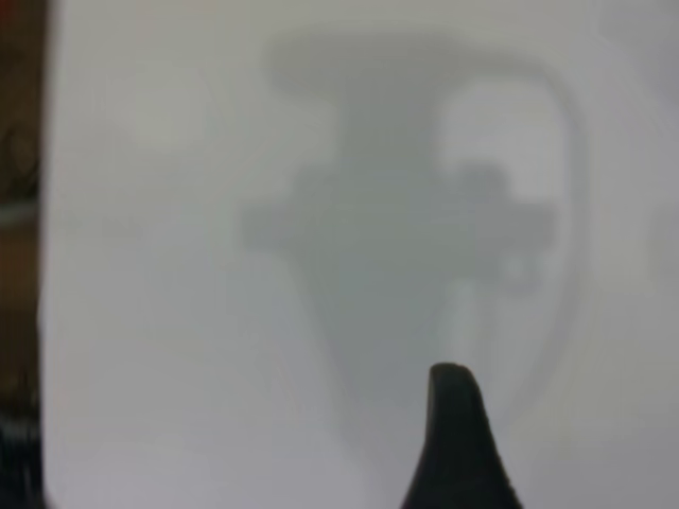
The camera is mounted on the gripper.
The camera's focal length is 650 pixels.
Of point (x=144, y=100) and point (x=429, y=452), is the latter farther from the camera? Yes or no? No
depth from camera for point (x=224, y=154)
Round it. About 14 inches
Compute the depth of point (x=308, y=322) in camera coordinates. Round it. About 14 inches
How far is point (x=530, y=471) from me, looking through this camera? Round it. About 14 inches
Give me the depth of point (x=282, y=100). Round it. About 14 inches
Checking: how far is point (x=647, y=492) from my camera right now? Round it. About 14 inches
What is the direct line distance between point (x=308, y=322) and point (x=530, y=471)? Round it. About 6 inches
